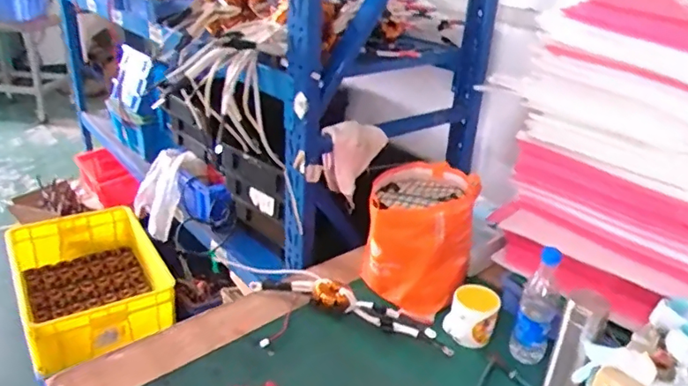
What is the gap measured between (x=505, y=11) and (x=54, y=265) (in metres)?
1.680

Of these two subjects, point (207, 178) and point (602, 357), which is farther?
point (207, 178)

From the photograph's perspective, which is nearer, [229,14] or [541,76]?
[541,76]

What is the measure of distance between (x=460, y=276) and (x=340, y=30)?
0.573 meters

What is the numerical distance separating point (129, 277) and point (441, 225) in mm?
1340

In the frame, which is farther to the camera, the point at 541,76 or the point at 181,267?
the point at 181,267

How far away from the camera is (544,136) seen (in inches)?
42.86

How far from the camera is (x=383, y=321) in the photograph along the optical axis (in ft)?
3.384

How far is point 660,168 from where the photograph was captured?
98.3 centimetres

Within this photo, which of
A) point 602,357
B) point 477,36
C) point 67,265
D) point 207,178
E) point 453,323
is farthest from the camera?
point 67,265

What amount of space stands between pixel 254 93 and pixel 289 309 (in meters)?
0.468

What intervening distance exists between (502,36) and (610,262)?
25.52 inches

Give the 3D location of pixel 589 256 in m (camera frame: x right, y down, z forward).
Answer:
(0.478, 0.123, 1.053)

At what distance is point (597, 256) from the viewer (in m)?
1.044

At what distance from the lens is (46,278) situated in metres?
1.847

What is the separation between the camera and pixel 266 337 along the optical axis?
1014 millimetres

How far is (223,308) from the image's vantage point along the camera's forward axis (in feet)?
3.505

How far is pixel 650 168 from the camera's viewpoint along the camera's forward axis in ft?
3.253

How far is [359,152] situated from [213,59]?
37.0 cm

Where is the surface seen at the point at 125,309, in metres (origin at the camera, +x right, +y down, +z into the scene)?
(-0.644, 0.345, 1.597)

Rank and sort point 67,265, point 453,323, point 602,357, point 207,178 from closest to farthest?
1. point 602,357
2. point 453,323
3. point 207,178
4. point 67,265

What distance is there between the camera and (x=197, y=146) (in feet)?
5.759

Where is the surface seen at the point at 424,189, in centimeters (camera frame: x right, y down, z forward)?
(16.8, -0.8, 112.8)
